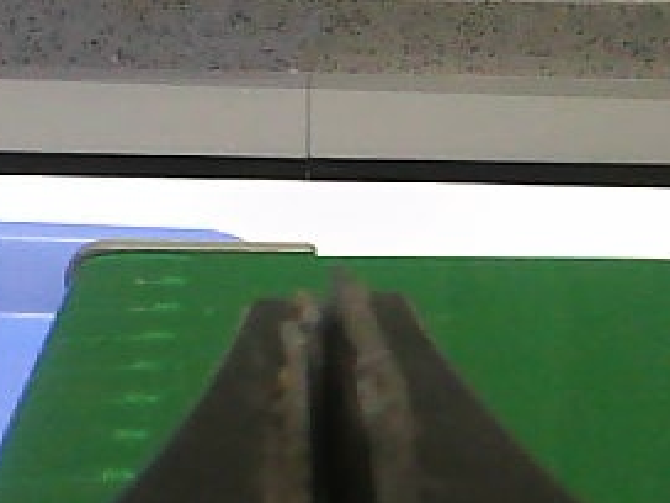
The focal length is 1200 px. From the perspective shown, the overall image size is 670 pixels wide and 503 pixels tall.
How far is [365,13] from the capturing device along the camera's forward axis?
0.543 metres

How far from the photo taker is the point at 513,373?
0.338 metres

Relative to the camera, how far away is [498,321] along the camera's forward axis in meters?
0.358

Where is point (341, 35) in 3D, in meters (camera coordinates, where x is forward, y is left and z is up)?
(0.550, -0.003, 0.099)

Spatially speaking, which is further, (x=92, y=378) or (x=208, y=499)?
(x=92, y=378)

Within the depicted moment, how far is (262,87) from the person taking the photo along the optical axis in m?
0.569

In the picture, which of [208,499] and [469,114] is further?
[469,114]

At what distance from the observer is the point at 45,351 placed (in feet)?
1.147

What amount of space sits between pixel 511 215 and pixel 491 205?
1.3 centimetres

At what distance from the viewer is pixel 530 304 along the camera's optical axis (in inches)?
14.46

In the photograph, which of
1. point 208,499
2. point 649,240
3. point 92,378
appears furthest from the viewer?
point 649,240

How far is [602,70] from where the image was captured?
1.825 ft

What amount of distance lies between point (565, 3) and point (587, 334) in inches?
9.03

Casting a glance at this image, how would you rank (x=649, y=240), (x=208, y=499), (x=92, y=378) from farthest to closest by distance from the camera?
1. (x=649, y=240)
2. (x=92, y=378)
3. (x=208, y=499)

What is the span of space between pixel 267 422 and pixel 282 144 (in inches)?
19.61

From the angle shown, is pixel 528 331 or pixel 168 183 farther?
pixel 168 183

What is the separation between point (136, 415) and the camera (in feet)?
1.055

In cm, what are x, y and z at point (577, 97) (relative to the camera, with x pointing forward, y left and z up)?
(56.8, -11.5, 7.3)

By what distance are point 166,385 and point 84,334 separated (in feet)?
0.118

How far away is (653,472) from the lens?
303 mm

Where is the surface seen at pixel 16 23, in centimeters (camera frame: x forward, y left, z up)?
(55.4, 14.9, 10.6)

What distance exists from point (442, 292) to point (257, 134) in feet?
0.770

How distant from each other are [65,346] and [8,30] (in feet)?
0.838
